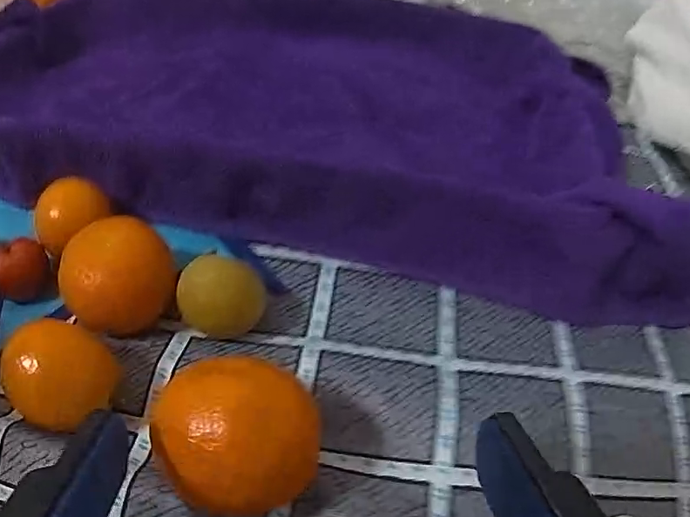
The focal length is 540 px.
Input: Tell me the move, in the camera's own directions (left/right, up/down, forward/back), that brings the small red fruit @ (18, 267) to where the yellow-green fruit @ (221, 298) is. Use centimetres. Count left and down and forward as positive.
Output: -7.6, +1.0, -1.2
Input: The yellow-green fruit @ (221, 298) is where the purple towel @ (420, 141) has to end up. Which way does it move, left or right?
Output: left
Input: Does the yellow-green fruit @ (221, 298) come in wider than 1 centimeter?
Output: Yes
